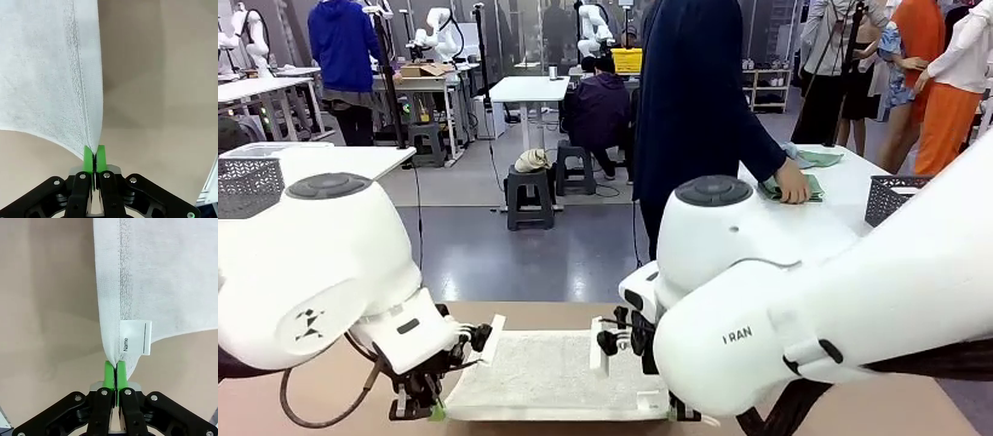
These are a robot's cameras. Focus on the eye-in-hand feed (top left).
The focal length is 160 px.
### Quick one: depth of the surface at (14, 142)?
26.9 centimeters

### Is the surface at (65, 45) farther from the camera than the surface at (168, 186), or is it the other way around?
the surface at (168, 186)

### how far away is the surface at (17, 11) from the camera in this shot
18.6 centimeters

